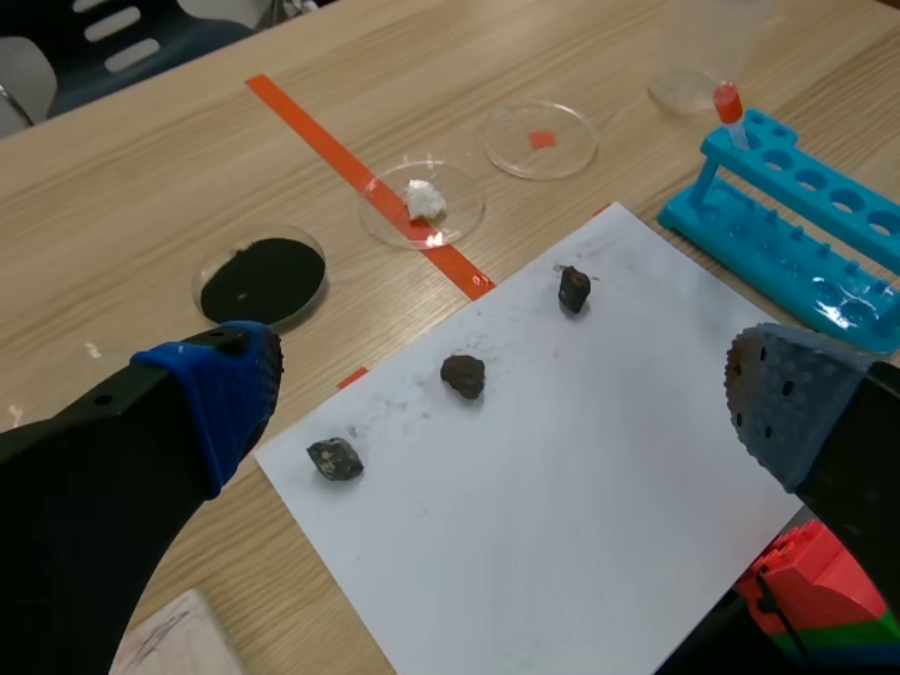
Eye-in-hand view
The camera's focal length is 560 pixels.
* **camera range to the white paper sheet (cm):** 28
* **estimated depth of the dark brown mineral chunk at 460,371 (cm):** 31
